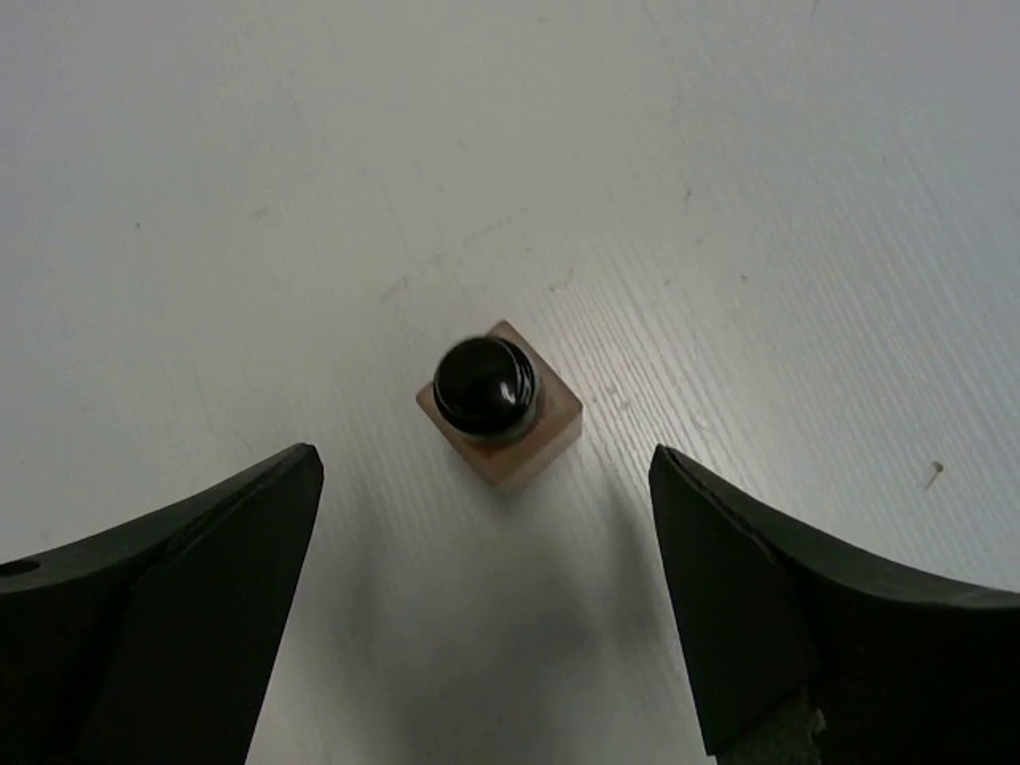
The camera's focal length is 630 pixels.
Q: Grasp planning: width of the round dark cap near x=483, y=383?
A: roughly 2.1 cm
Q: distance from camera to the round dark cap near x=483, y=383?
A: 12.3 cm, roughly.
